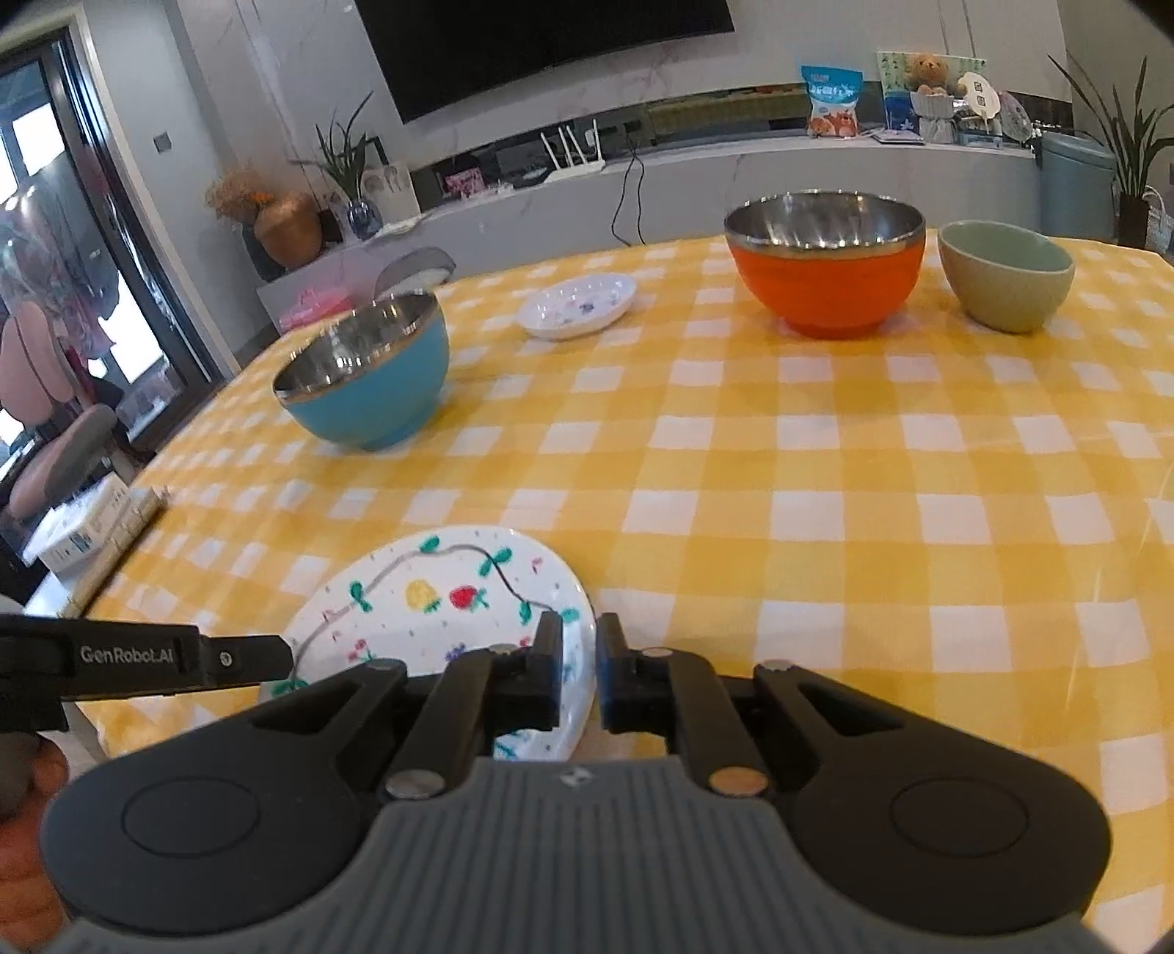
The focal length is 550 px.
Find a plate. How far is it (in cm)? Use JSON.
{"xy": [588, 299], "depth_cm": 41.3}
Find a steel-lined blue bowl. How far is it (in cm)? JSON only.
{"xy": [365, 385], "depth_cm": 28.6}
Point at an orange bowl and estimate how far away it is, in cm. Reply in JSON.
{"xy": [833, 263], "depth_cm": 23.4}
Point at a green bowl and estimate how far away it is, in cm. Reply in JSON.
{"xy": [1009, 276], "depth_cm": 21.1}
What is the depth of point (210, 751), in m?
0.053
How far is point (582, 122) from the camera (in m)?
1.474
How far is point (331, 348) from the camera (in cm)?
36.0
